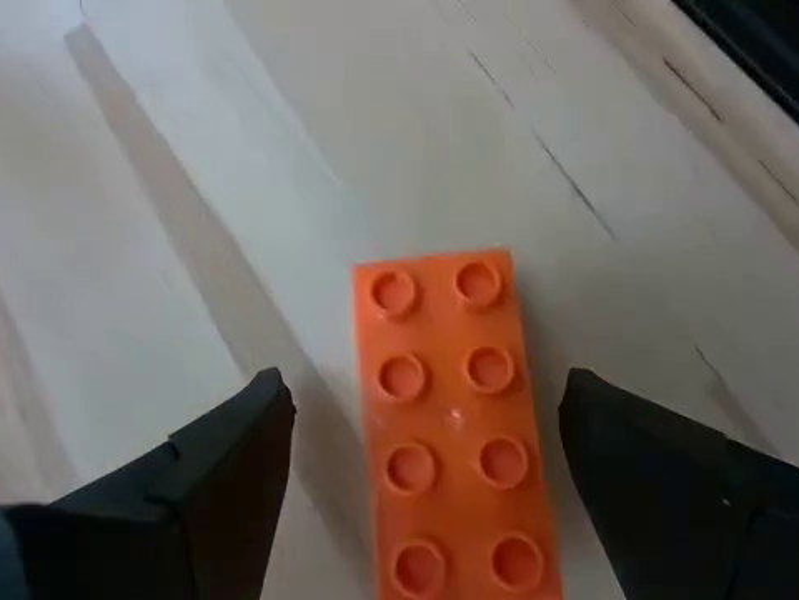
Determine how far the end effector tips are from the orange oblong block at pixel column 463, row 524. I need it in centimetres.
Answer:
around 3 centimetres
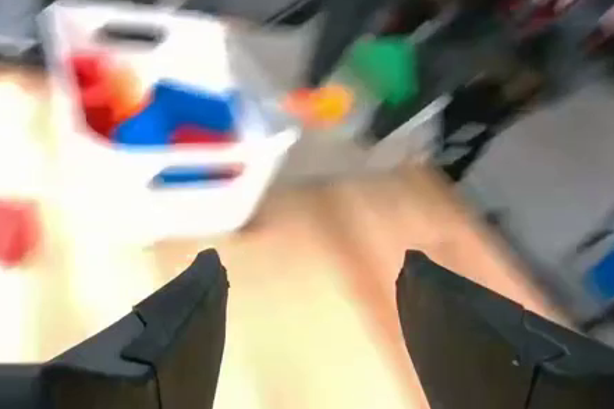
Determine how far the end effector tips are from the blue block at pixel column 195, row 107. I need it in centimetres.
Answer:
around 26 centimetres
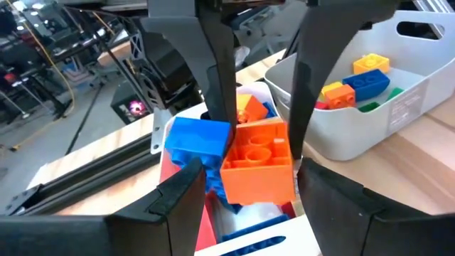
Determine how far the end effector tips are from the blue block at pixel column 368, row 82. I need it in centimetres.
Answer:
around 26 centimetres
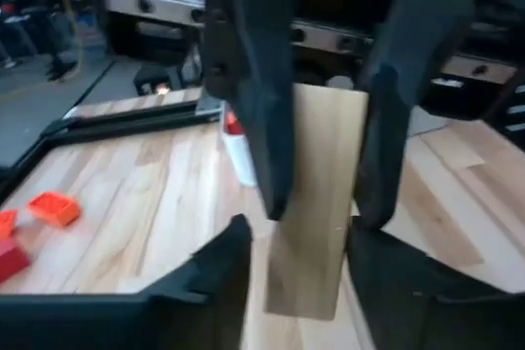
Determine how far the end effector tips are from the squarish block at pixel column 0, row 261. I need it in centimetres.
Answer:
around 38 centimetres
